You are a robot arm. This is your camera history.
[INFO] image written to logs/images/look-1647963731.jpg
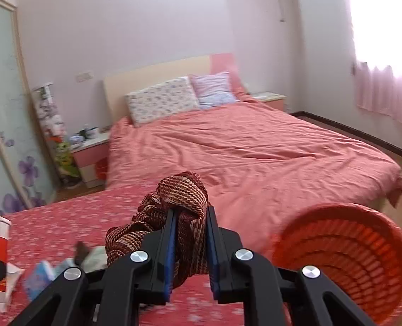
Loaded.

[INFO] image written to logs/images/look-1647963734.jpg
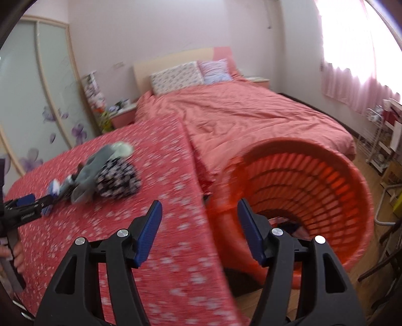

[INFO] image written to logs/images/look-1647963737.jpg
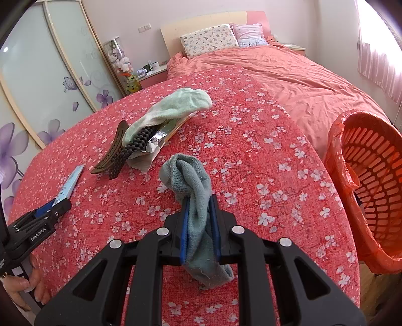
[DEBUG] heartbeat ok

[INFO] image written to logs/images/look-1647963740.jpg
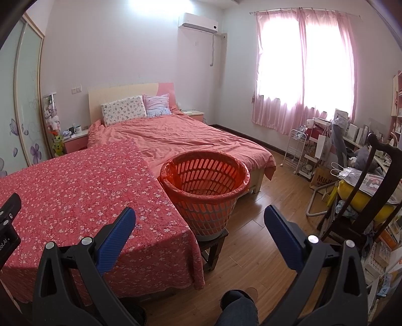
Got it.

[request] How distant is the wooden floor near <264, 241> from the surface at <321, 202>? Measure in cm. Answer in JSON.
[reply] {"value_cm": 89}
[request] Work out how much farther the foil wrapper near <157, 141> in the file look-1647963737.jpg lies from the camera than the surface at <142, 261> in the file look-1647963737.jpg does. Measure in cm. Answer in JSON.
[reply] {"value_cm": 11}
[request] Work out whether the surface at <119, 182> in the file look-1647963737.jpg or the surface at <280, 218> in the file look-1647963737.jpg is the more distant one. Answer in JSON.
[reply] {"value": "surface at <119, 182> in the file look-1647963737.jpg"}
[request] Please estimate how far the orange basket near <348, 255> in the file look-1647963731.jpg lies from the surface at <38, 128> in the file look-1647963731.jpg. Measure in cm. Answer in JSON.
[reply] {"value_cm": 264}
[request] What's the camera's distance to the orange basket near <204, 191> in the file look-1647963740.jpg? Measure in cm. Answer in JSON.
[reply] {"value_cm": 64}
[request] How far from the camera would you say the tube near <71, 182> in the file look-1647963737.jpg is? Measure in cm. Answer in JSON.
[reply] {"value_cm": 19}
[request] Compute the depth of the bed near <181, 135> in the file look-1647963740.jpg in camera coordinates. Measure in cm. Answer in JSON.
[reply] {"value_cm": 151}
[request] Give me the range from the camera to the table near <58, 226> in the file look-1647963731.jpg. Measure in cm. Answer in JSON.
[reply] {"value_cm": 41}
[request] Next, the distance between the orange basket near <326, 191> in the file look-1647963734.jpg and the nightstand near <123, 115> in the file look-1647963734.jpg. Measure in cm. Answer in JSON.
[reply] {"value_cm": 208}
